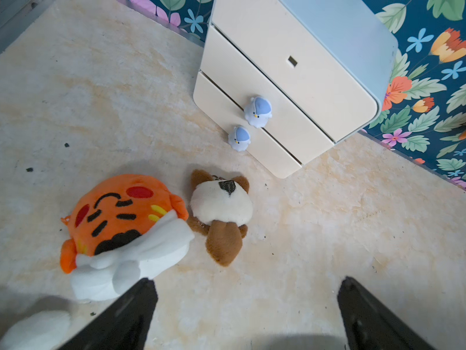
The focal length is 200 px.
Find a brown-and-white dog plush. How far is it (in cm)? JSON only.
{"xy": [220, 202], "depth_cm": 21.4}
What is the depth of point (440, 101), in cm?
38.7
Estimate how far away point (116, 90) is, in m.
0.249
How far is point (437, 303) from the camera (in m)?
0.359
